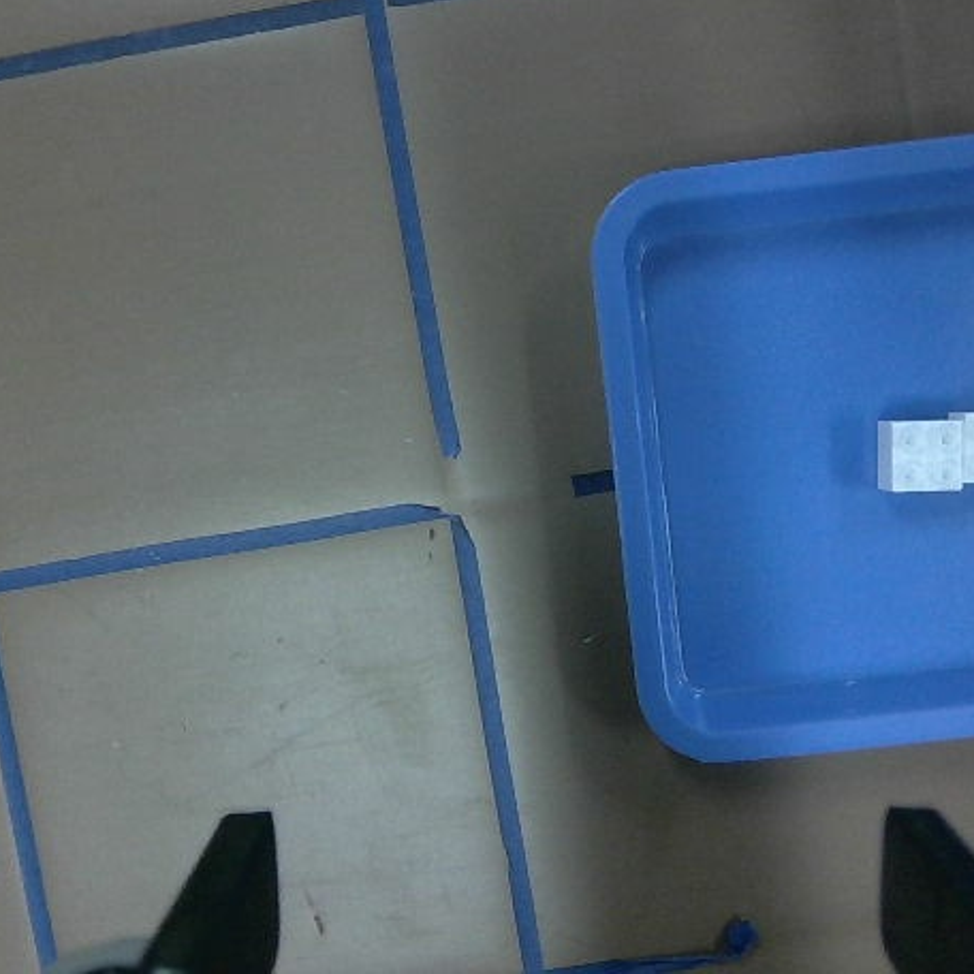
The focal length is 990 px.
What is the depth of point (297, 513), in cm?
47.9
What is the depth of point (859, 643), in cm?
47.6
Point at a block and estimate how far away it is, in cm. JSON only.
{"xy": [917, 451], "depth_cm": 44.9}
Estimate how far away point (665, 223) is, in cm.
45.0
